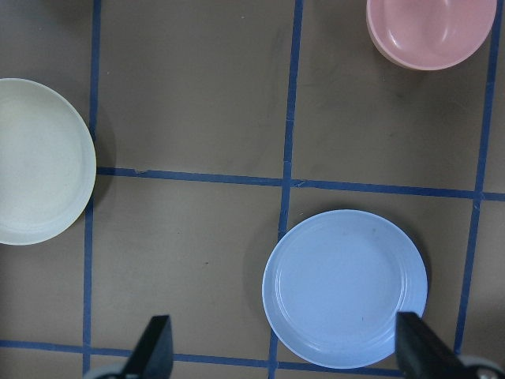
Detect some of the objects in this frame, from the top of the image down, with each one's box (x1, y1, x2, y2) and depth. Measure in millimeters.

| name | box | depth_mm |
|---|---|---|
| pink bowl | [367, 0, 497, 70] | 435 |
| white plate | [0, 79, 96, 245] | 460 |
| white plate | [263, 210, 428, 369] | 470 |

